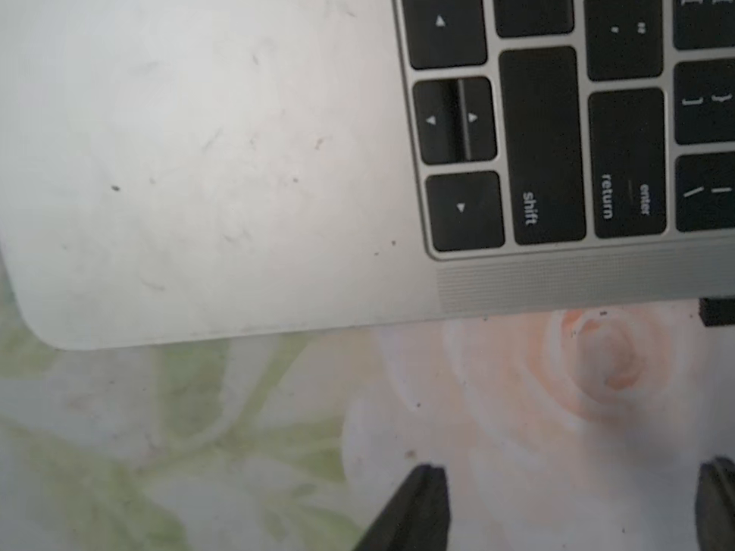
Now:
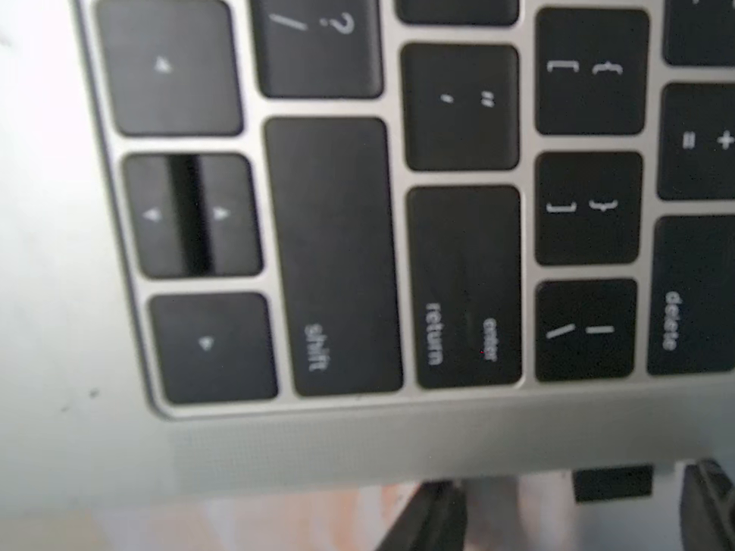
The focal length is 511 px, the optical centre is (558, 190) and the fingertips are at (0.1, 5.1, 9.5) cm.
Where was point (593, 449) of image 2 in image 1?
[718, 282]
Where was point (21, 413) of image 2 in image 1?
[349, 258]
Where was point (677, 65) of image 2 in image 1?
out of view
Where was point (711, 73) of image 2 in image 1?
out of view
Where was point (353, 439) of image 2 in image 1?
[553, 274]
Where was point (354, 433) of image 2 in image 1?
[554, 270]
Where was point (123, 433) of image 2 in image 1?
[409, 270]
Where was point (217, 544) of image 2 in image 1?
[450, 367]
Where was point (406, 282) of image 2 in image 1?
[588, 160]
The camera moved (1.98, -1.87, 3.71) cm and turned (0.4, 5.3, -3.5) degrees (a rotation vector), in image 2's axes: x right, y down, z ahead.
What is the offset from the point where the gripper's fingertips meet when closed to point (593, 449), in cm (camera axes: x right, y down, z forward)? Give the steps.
In image 1: (718, 282)
Lens distortion: small
Corrected for the turn = (718, 282) rotated by (-0.4, -5.3, 3.5) degrees = (662, 291)
Parallax in y = 291 - 449 = -158 px
Pixels from centre = 291 - 190 = 101 px
Depth = (focal length * move down - pixels from centre * move ahead) / parallax = (511 * (-1.87) - 101 * 3.71) / (-158) = (-955.57 - 374.71) / (-158) = -1330.28 / (-158) = 8.4 cm
Right of the camera ≈ 0.6 cm
Down from the camera ≈ 4.0 cm
Offset = (right, down, depth) - fingertips = (0.6, 4.0, 8.4) - (0.1, 5.1, 9.5) = (0.5, -1.1, -1.1) cm
Between the fingers? maybe
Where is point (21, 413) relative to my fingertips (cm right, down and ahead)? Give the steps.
In image 1: (349, 258)
Lens distortion: small
Corrected for the turn = (349, 258) rotated by (-0.4, -5.3, 3.5) degrees = (287, 250)
Parallax in x = 287 - 21 = 266 px
Pixels from centre = 287 - 558 = -271 px
Depth = (focal length * move right - pixels from centre * move ahead) / parallax = (511 * 1.98 - (-271) * 3.71) / 266 = (1011.78 - (-1005.41)) / 266 = 2017.19 / 266 = 7.6 cm
Right of the camera ≈ -8.0 cm
Down from the camera ≈ 3.1 cm
Offset = (right, down, depth) - fingertips = (-8.0, 3.1, 7.6) - (0.1, 5.1, 9.5) = (-8.1, -2.0, -1.9) cm
Between the fingers? no
